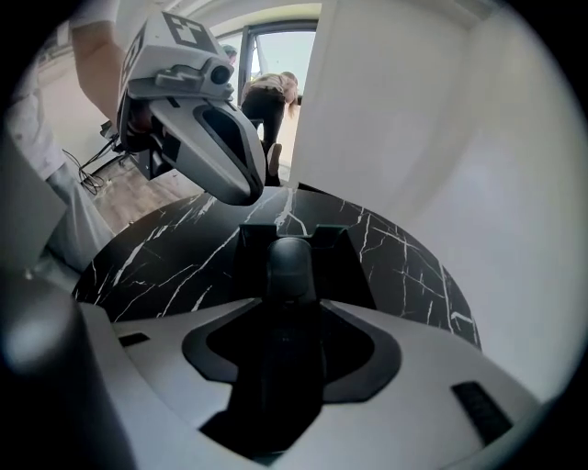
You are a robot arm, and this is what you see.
So how much further back is the spot at x=392, y=173 than the spot at x=416, y=223, then?
(A) 500 mm (B) 163 mm (C) 237 mm (D) 344 mm
C
What's the range from the camera to the spot at x=190, y=174?
(A) 115 mm (B) 77 mm
B
Measured from the camera, is the spot at x=313, y=163 farther than the spot at x=382, y=230?
(A) Yes (B) No
A
is the camera less than 300 mm away from the spot at x=209, y=218
(A) No (B) Yes
B
